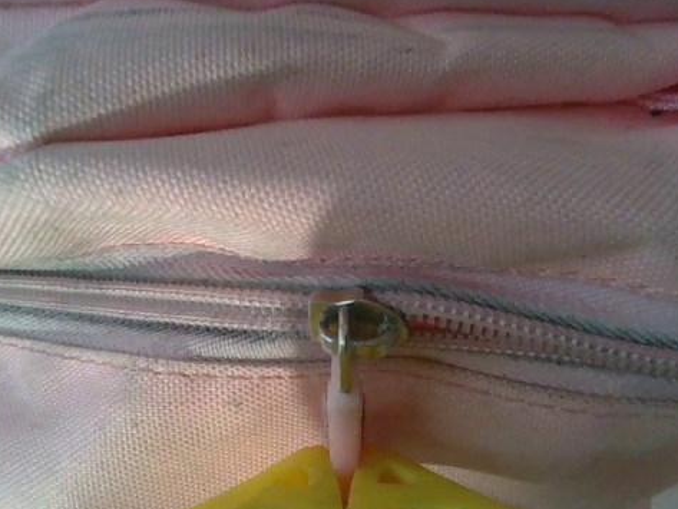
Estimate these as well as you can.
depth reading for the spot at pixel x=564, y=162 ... 3 inches.
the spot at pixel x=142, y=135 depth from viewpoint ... 3 inches.
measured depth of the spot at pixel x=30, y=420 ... 4 inches.
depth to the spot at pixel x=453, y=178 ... 3 inches.
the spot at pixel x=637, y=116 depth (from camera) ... 4 inches.
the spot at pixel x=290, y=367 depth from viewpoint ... 4 inches.
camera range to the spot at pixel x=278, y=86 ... 3 inches.
